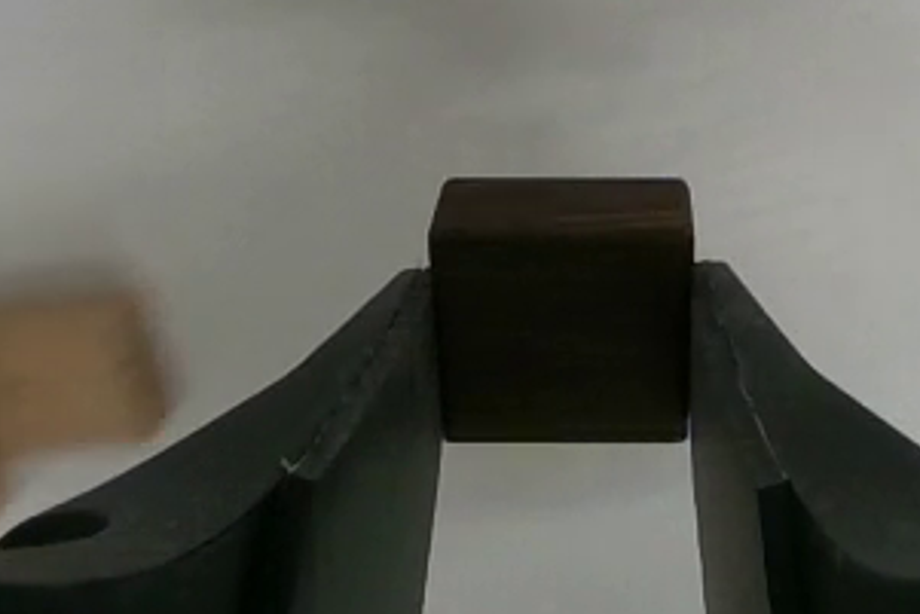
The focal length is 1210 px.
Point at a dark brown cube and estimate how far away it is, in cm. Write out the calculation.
Pixel: (560, 276)
Opposite edges: (562, 181), (562, 441)
Size in the image = 441 - 181 = 260 px
Physical size ≈ 3.2 cm
Distance from the camera = focal length * physical size / size in the image = 1210 * 3.2 / 260 = 14.9 cm
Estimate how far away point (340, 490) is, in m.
0.091
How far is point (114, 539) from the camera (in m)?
0.070
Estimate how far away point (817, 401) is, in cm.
9.7
